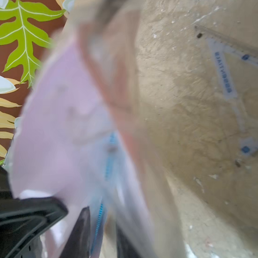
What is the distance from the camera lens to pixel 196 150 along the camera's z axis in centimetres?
15.2

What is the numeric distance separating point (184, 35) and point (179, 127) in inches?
3.69

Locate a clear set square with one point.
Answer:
[223,73]

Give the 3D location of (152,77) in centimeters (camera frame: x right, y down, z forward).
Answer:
(2.6, -5.6, 19.3)

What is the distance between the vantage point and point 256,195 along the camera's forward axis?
12.6 centimetres

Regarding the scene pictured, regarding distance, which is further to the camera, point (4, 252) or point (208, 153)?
point (208, 153)

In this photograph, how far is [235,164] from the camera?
0.443ft

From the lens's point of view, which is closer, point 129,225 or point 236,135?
point 129,225

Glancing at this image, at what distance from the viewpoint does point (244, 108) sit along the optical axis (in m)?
0.138

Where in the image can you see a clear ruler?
(109,156)

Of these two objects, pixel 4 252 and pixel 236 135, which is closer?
pixel 4 252

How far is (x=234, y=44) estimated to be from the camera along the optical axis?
15.1 centimetres

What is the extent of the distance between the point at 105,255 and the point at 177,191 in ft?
0.382

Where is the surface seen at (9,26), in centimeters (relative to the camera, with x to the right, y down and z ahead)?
(-30.8, -24.8, 35.6)

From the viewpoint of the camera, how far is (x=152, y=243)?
0.449ft

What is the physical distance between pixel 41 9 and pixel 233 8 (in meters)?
0.447

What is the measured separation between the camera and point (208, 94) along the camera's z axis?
0.155 m

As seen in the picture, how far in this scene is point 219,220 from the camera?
134 mm

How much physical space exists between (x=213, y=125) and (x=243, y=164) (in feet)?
0.111
